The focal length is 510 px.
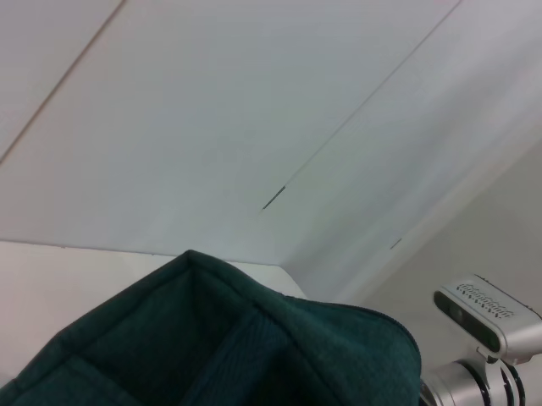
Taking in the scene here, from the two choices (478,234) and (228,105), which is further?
(478,234)

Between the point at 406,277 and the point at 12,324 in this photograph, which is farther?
the point at 406,277

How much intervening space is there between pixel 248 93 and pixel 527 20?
536 mm

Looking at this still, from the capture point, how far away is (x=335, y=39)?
0.518 metres

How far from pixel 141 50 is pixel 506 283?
1482 millimetres

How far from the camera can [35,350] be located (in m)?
0.379

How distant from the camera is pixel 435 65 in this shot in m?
0.707

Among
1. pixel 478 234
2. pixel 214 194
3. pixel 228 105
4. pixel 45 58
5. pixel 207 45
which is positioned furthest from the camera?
pixel 478 234

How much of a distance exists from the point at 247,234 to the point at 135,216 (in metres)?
0.241

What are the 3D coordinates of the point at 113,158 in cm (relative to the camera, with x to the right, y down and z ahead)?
(-13.2, -4.1, 44.8)

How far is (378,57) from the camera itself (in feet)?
1.954

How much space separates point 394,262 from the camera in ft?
5.169

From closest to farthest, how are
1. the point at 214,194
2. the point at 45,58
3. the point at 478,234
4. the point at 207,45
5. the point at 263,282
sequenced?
the point at 45,58 < the point at 207,45 < the point at 214,194 < the point at 263,282 < the point at 478,234

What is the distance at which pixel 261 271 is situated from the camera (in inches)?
33.60

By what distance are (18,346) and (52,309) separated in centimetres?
5.7

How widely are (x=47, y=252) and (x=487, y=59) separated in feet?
2.265

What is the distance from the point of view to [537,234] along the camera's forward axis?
155.0 centimetres

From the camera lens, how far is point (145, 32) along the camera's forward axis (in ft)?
1.213

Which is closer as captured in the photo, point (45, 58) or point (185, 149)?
point (45, 58)

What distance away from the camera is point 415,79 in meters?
0.700

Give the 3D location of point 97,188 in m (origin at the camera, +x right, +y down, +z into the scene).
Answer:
(-0.150, -0.015, 0.464)

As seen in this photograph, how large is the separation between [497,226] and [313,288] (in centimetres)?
73.0

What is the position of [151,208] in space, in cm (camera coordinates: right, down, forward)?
(-12.0, 0.3, 54.1)
